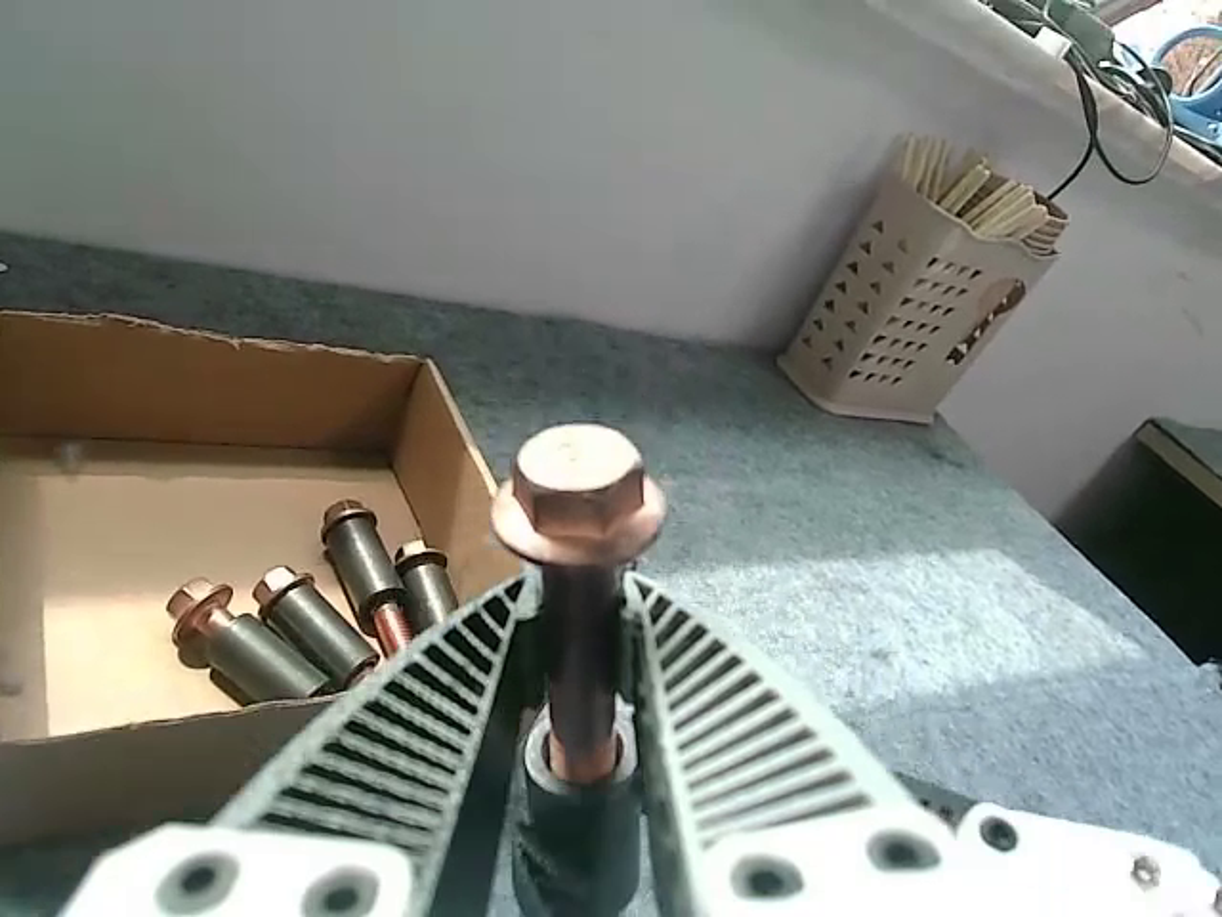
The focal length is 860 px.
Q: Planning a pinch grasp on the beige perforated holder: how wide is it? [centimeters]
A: 12.1 centimetres.
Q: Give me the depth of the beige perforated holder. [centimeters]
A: 53.8 centimetres.
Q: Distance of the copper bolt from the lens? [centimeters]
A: 10.5 centimetres.
